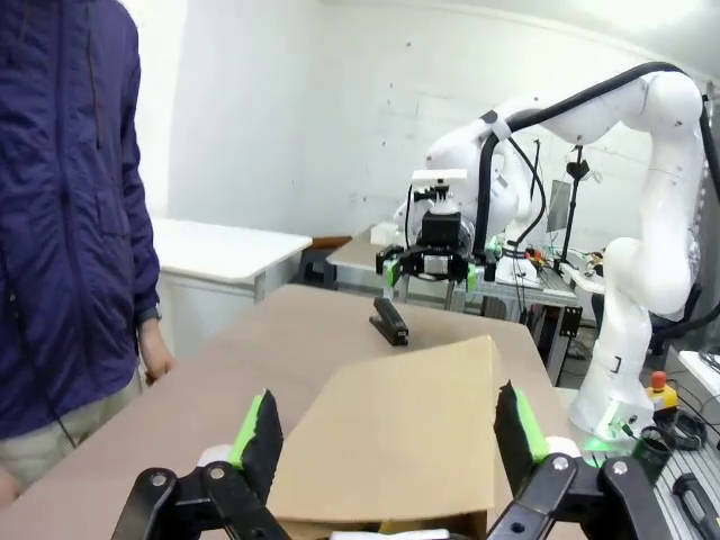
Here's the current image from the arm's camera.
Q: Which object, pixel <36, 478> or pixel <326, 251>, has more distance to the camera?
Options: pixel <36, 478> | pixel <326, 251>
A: pixel <326, 251>
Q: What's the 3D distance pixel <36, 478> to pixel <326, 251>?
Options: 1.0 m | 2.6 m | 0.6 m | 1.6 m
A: 2.6 m
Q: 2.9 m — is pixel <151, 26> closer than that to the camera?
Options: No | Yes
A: Yes
